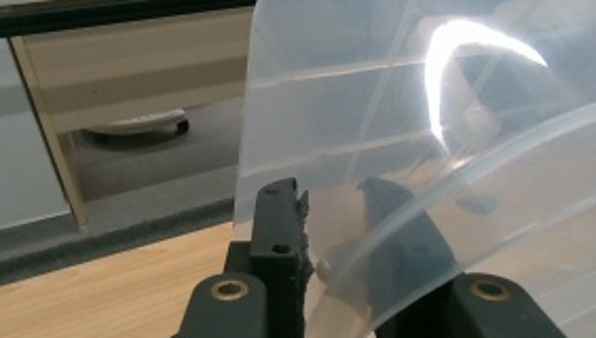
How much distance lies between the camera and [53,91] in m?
1.220

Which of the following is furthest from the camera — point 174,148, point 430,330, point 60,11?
point 174,148

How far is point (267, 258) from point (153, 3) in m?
0.973

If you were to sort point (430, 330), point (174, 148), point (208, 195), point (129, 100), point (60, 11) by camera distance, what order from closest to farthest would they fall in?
point (430, 330), point (60, 11), point (129, 100), point (208, 195), point (174, 148)

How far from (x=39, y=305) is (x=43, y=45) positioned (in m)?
0.988

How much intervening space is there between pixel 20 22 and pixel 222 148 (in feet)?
3.331

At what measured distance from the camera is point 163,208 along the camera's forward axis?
149.5cm

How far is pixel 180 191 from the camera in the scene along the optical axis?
157.3cm

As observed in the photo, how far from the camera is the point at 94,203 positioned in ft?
4.953

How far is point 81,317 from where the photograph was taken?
0.374m

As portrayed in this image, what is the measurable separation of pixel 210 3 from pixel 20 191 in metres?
0.791

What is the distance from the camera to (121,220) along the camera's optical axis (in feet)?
4.714

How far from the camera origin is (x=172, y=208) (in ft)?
4.904

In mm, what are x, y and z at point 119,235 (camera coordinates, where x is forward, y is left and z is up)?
(1377, 549, -205)

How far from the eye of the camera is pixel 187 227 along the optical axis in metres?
1.411

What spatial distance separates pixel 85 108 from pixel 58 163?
180 millimetres

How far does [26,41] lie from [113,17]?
386mm

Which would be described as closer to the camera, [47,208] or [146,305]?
[146,305]

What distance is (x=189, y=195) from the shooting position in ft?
5.083

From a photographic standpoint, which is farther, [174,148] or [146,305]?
[174,148]

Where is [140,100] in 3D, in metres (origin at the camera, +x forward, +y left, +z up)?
(1.338, 0.464, 0.201)

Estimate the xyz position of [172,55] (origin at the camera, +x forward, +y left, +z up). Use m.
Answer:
(1.322, 0.364, 0.325)

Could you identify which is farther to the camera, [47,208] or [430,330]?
[47,208]
